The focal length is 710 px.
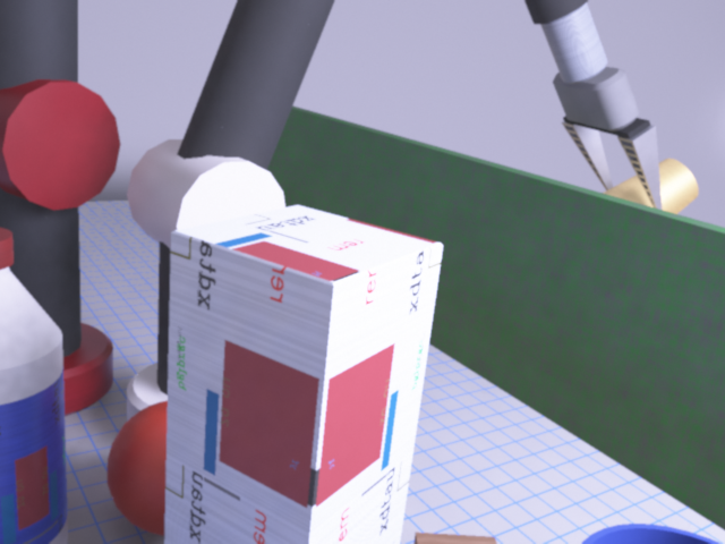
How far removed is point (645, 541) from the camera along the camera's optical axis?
0.998 feet

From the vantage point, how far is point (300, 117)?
3.396 feet

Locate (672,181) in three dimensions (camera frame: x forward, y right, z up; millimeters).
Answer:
(725, 313, 91)

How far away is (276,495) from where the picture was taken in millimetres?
247

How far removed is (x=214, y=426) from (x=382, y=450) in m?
0.06

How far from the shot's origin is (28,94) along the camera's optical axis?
16.31 inches

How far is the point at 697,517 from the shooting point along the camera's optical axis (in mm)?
457

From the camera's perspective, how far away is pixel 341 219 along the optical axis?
29.0 centimetres

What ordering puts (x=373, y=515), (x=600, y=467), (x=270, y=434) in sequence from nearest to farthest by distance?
(x=270, y=434)
(x=373, y=515)
(x=600, y=467)

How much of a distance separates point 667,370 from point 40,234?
1.580 ft

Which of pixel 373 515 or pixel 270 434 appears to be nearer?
pixel 270 434

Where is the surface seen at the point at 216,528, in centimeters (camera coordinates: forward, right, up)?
(26.9, -5.5, -9.7)

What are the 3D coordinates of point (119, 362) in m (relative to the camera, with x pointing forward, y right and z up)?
(0.575, -0.196, -0.073)

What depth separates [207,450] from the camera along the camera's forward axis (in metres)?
0.26

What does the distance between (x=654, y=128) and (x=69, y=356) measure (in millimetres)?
530

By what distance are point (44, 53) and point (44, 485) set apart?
0.25 metres

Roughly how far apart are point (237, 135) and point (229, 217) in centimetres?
4.8

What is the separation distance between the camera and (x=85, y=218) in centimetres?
95.7

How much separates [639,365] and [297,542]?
1.434 feet

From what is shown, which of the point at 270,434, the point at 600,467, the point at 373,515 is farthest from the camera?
the point at 600,467

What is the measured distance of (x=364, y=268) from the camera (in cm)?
23.2
